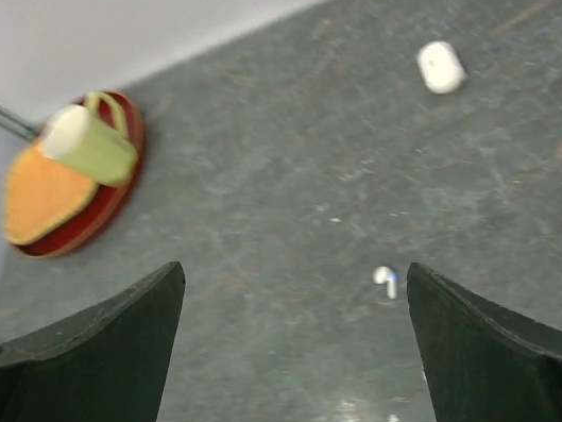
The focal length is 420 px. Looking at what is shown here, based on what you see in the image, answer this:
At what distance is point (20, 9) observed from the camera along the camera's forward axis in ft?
2.146

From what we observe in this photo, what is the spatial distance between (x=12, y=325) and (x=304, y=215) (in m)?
0.495

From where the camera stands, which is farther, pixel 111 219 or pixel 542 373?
pixel 111 219

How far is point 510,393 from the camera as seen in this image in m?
0.076

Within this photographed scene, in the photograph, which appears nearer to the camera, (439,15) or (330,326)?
(330,326)

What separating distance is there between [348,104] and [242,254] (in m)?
0.225

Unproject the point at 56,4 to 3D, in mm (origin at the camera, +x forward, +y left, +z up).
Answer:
(649, 342, 315)

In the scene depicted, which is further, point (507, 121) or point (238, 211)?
point (238, 211)

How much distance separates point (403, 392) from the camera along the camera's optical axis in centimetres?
36.0

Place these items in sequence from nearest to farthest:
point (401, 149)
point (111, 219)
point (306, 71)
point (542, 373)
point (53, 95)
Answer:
point (542, 373), point (401, 149), point (306, 71), point (111, 219), point (53, 95)

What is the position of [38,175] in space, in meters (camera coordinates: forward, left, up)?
(0.733, 0.419, 0.061)

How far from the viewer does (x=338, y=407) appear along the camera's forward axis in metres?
0.380

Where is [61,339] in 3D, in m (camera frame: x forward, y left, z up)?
(0.084, 0.044, -0.026)

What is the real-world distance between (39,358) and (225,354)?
1.336ft

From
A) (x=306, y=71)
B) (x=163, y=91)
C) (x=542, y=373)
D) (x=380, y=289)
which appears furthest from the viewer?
(x=163, y=91)

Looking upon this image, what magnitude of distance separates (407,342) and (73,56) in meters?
0.719

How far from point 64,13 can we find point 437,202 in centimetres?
63.1

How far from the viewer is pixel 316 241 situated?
18.04 inches

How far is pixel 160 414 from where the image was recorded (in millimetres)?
464

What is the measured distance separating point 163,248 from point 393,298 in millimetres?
315

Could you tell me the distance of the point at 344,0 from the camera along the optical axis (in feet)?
1.933

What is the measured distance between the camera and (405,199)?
430 millimetres

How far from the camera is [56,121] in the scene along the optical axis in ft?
1.905
